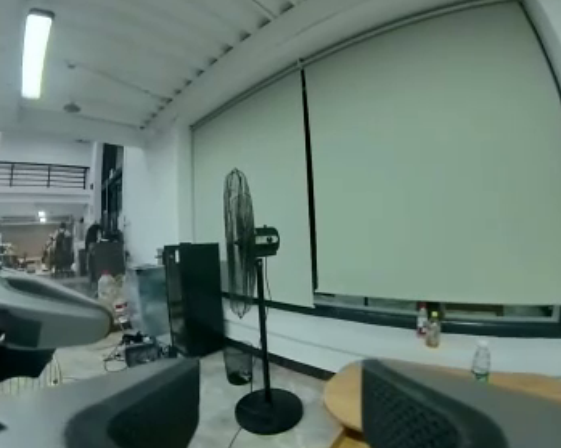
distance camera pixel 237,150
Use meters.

Close to 2.462 meters.

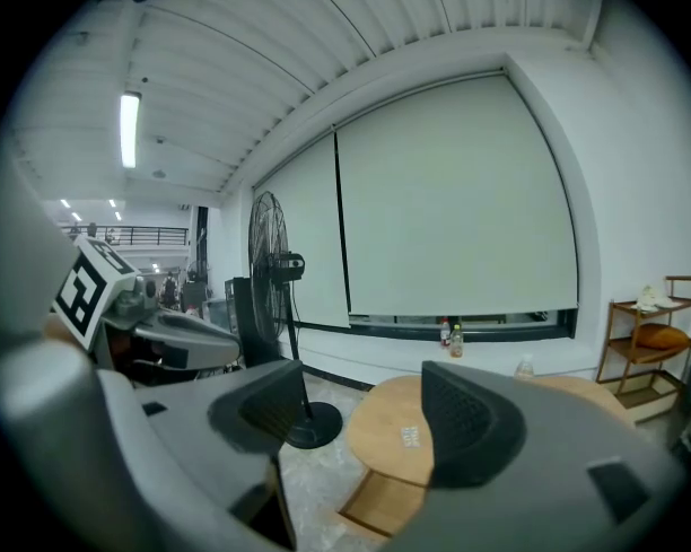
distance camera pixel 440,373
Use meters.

Close to 0.076 meters.

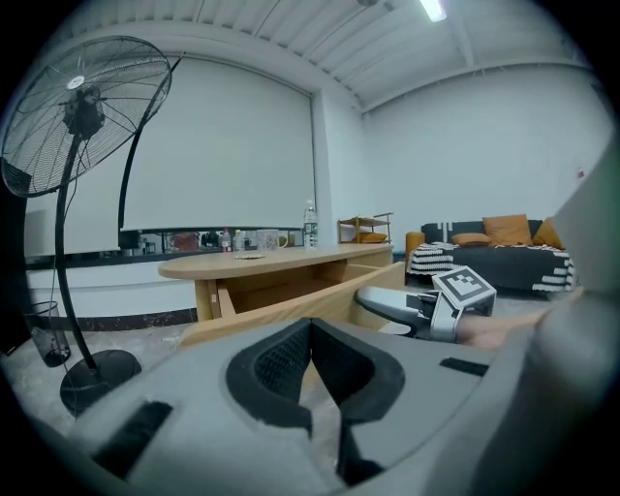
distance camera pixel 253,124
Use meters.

Close to 1.123 meters.

